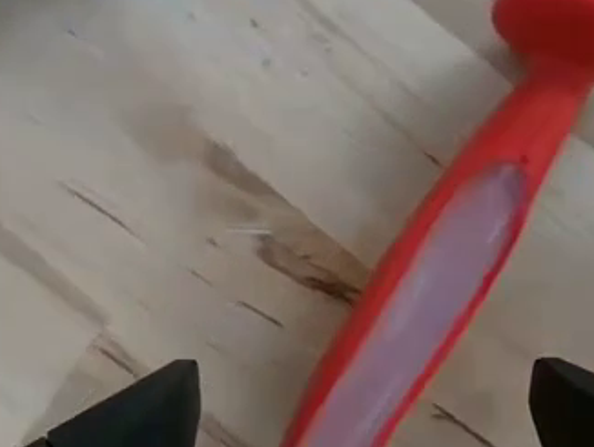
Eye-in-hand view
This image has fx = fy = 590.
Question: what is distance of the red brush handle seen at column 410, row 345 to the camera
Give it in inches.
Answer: About 3.5in from the camera.

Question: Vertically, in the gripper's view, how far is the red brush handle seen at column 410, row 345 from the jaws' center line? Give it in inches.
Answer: A correction of 0.6in up.

